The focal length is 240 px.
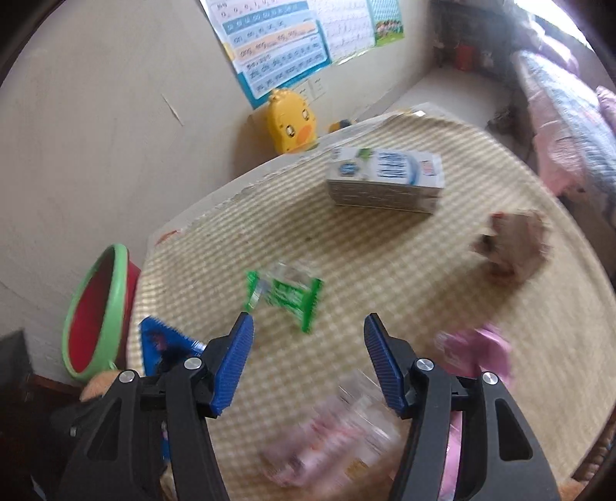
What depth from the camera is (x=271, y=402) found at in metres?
0.166

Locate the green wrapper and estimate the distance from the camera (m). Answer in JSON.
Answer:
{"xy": [286, 291], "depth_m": 0.172}

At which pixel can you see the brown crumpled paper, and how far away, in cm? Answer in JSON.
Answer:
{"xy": [512, 246], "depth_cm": 12.4}

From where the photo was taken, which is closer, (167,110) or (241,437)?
(241,437)

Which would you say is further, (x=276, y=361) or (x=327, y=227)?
(x=327, y=227)

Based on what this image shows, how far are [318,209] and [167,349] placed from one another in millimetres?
191

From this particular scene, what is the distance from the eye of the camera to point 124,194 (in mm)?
403

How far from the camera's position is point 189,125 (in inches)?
17.60

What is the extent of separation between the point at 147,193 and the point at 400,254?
0.549 meters

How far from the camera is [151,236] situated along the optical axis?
0.317 metres

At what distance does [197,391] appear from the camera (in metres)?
0.063

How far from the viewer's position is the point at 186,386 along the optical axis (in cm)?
6.1

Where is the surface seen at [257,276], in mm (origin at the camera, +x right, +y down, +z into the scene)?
(-40, 13, 185)

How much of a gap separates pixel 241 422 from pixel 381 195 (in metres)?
0.240

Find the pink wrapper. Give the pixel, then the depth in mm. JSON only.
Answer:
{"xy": [481, 350], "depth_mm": 118}

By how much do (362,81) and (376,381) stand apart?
111.6 cm

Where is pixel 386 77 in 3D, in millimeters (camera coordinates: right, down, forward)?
(409, -959, 921)

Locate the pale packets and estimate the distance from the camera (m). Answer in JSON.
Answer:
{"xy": [338, 436], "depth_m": 0.121}

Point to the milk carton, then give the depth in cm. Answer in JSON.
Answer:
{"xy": [385, 180], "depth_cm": 19.3}

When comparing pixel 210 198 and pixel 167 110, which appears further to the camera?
pixel 167 110

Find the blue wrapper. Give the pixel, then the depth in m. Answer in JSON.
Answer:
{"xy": [165, 343], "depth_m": 0.130}

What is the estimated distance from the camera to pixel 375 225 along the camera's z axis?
21.8cm

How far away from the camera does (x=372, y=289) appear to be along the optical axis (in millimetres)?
190
